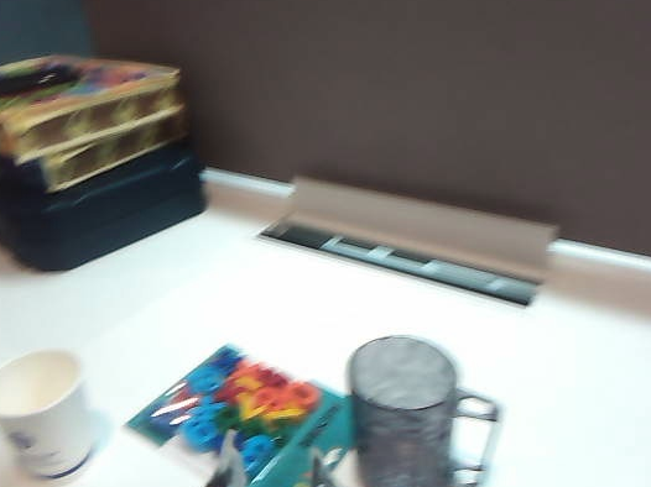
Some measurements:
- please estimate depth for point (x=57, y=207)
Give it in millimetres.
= 687
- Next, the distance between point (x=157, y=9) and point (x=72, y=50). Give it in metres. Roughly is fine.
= 2.80
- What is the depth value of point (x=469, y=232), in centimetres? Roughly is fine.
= 71
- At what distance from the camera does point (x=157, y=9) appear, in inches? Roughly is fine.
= 33
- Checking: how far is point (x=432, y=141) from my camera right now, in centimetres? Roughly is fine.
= 71
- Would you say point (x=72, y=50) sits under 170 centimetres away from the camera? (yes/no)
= no
